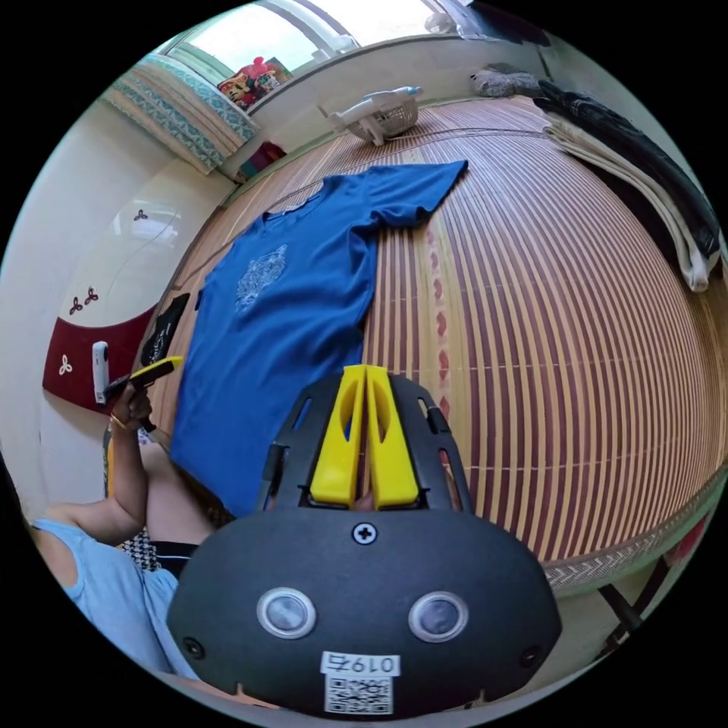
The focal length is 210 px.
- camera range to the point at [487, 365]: 8 inches
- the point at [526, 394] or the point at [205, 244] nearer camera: the point at [526, 394]
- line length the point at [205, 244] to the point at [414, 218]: 70 inches
